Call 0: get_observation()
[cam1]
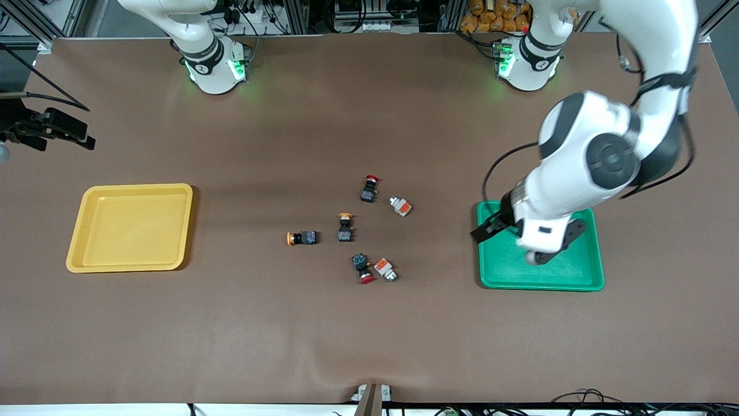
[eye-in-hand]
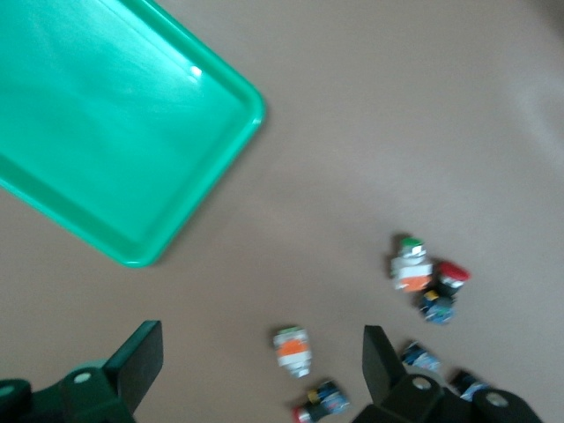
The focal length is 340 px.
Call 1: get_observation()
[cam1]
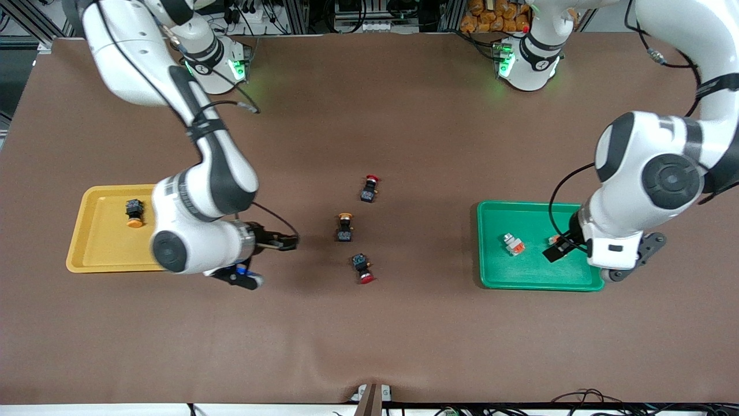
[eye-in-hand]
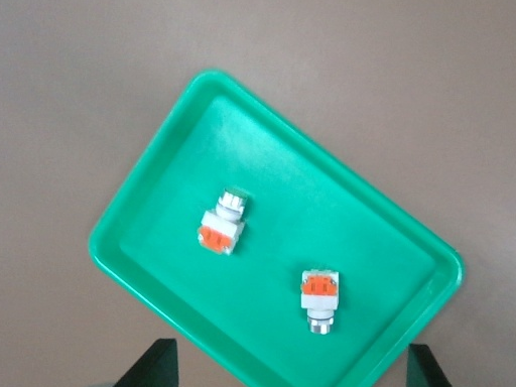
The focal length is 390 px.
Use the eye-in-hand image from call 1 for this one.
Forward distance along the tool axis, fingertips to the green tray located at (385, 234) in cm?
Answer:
25 cm
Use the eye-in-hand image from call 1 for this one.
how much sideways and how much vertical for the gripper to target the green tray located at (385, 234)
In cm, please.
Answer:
8 cm right; 2 cm up
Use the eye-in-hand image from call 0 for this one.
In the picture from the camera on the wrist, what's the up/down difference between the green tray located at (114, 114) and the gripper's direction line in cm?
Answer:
15 cm up
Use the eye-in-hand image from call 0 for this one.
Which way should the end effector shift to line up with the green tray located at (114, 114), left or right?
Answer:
Left
